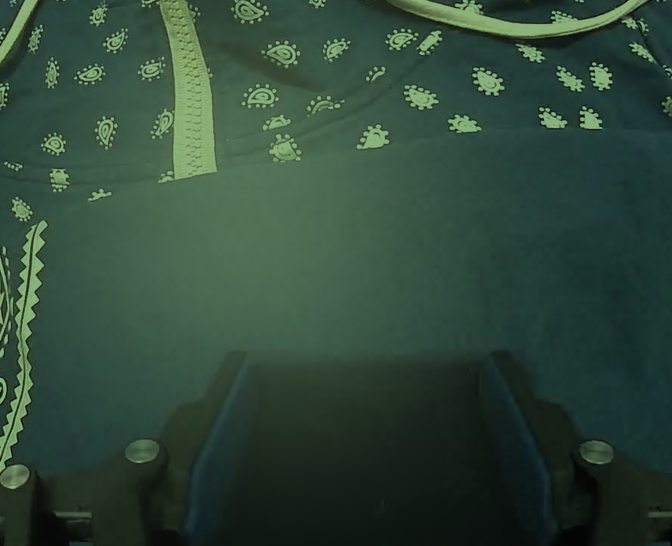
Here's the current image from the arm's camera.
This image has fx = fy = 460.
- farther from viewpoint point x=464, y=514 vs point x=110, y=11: point x=110, y=11
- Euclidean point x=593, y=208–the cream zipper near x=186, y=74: 14.0 cm
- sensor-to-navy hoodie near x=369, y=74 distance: 14.2 cm
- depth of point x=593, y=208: 11.6 cm
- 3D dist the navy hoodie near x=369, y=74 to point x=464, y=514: 13.5 cm
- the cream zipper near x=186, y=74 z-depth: 14.7 cm
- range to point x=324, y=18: 14.0 cm
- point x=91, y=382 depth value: 12.7 cm
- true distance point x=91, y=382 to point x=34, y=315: 3.9 cm
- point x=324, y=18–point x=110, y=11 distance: 8.5 cm
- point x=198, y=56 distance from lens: 14.4 cm
